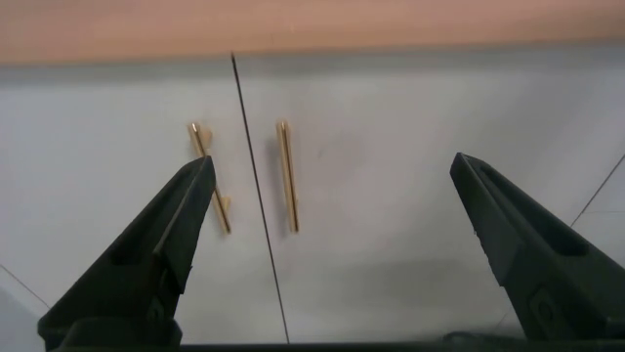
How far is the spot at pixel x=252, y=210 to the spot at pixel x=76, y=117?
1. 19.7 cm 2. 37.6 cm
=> 1
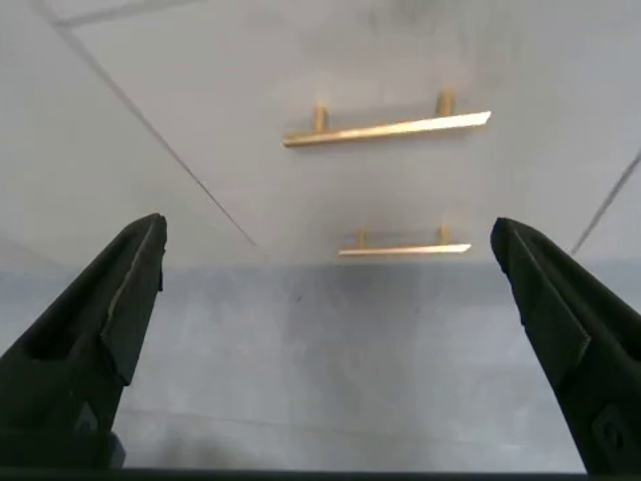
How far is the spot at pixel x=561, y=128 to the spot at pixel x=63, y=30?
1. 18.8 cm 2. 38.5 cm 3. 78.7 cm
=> 2
